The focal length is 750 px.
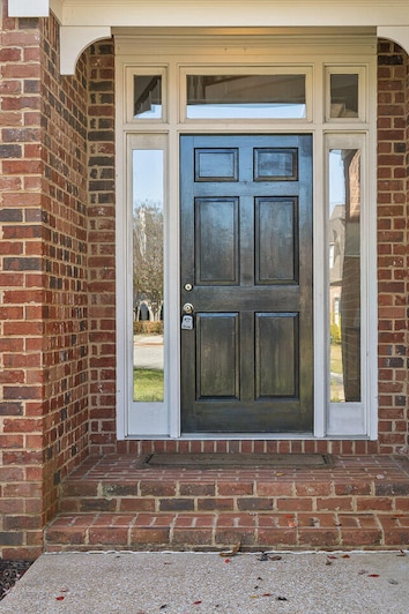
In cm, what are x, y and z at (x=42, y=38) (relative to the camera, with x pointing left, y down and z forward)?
(84, -140, 398)

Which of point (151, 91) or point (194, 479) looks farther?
point (151, 91)

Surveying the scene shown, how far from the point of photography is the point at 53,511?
4114 mm

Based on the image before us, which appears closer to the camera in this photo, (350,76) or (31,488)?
(31,488)

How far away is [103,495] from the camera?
165 inches

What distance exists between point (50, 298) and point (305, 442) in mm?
1919

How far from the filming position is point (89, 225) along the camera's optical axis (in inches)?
197

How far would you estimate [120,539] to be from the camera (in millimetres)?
3943

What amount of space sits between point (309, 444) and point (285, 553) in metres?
1.11

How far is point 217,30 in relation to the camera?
4.69 metres

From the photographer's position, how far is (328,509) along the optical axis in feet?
13.1

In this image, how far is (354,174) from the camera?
16.2ft

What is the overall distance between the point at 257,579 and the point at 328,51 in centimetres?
333

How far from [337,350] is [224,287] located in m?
0.86

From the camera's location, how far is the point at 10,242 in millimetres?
3954

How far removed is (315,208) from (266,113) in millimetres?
714

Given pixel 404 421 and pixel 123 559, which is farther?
pixel 404 421

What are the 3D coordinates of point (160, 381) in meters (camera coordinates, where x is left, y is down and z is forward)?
(0.29, 0.50, 5.04)

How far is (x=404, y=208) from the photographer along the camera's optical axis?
485 cm

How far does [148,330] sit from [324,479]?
1.57 metres

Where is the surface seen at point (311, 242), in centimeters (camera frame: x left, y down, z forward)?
(-72, -43, 499)
